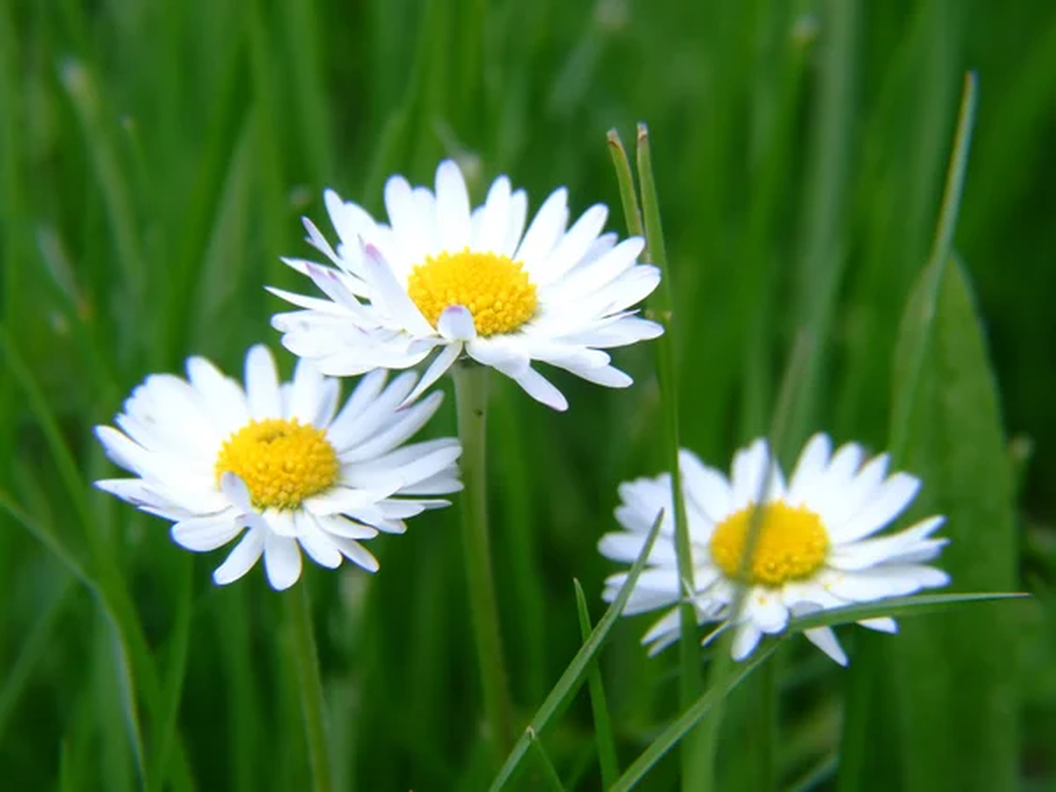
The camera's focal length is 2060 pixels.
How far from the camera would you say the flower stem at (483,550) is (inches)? 4.9 in
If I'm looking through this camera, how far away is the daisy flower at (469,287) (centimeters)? 12.3 cm
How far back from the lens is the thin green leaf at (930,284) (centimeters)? 13.8 cm
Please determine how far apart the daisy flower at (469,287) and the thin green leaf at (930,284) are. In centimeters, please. 3.4 cm
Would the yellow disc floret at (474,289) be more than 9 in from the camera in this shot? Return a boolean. false
